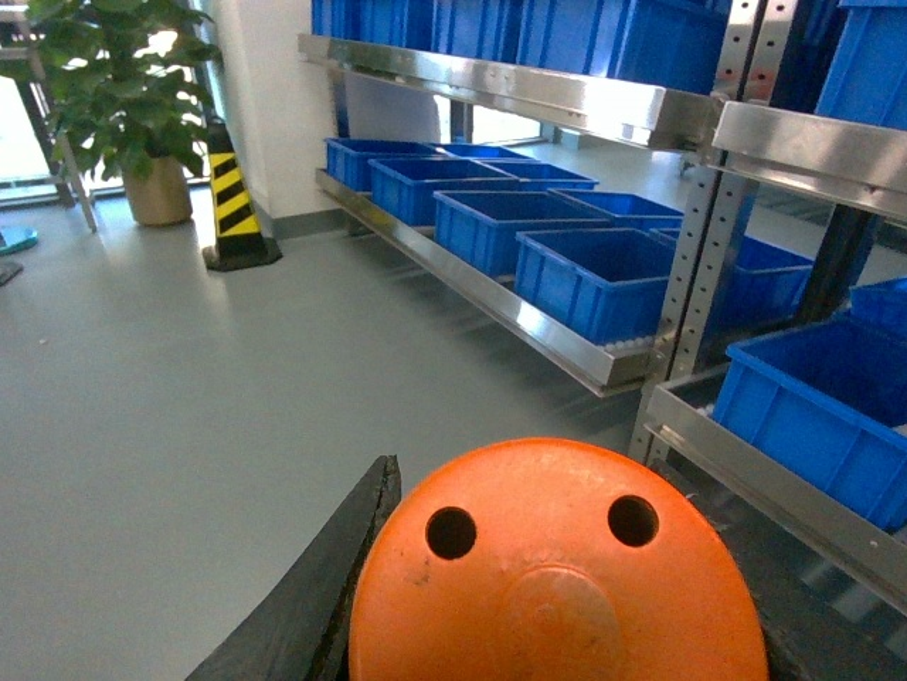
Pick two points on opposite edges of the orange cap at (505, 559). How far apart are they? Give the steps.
True span ≈ 4.2 cm
Edges: (369, 559), (731, 559)
Apparent span = 731 - 369 = 362 px
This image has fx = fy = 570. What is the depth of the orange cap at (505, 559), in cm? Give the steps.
Distance = focal length · true span / apparent span = 570 · 4.2 / 362 = 6.6 cm
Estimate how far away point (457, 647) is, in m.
0.063
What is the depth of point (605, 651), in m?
0.062
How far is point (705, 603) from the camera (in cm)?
6.6
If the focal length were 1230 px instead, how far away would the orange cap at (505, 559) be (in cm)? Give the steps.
Distance = focal length · true span / apparent span = 1230 · 4.2 / 362 = 14.3 cm
